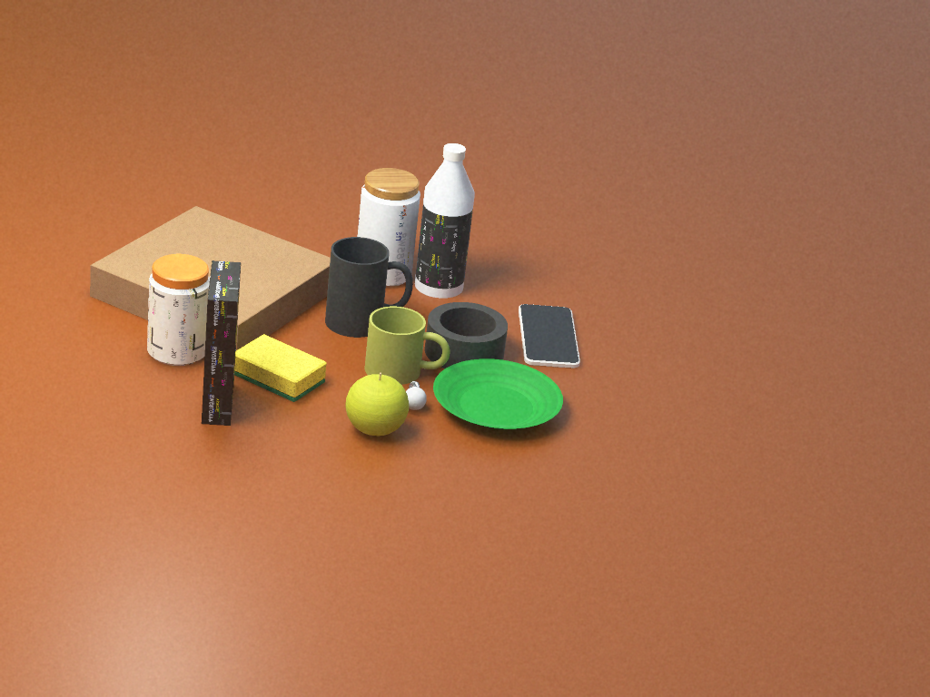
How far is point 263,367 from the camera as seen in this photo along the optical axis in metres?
2.674

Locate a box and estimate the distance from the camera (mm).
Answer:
(221, 342), 2542 mm

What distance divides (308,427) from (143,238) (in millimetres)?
450

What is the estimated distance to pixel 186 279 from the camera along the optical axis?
2650mm

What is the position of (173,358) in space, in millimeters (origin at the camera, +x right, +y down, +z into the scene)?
(-375, 12, 2700)

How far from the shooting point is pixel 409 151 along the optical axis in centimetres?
334.5

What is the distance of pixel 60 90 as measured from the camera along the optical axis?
3.403 meters

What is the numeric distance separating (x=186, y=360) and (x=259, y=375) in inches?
3.97

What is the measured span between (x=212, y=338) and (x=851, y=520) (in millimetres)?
811

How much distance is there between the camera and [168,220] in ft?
10.021

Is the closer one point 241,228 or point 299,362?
point 299,362

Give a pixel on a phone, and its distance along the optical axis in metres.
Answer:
(549, 336), 2.866 metres

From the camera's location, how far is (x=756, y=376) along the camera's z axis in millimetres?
2849

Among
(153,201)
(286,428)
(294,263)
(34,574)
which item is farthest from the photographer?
(153,201)

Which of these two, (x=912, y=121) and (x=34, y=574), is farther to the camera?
(x=912, y=121)

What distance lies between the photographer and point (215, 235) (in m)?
2.926

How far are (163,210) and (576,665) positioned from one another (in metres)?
1.129

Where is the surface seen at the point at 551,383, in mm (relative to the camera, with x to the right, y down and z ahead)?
(113, 46, 2732)

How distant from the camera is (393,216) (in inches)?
113.74
